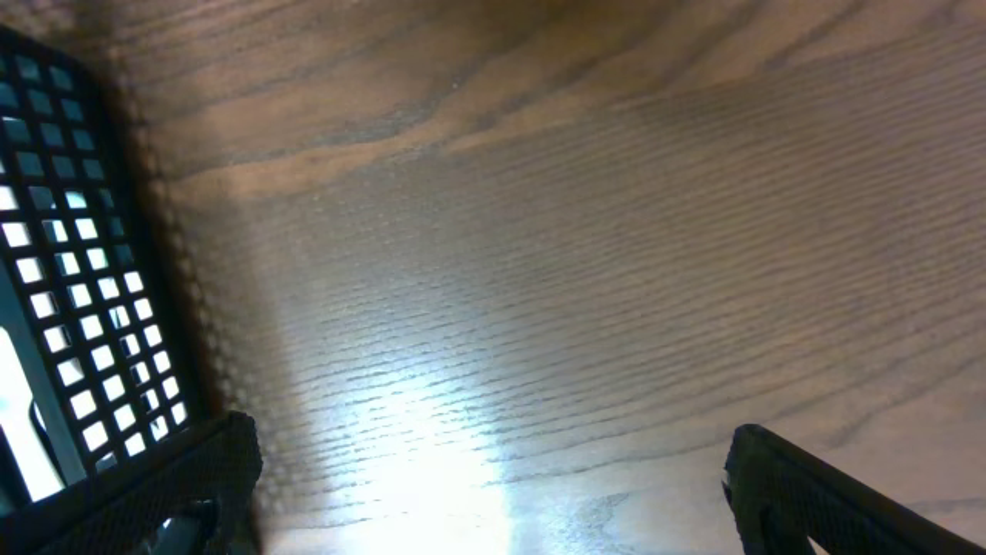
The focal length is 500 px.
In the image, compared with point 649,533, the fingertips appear higher.
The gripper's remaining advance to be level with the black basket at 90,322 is 9 cm.
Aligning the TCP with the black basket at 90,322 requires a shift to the left.
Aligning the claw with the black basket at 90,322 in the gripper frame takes 15 cm left and 2 cm down.
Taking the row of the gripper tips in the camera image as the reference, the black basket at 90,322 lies above it.
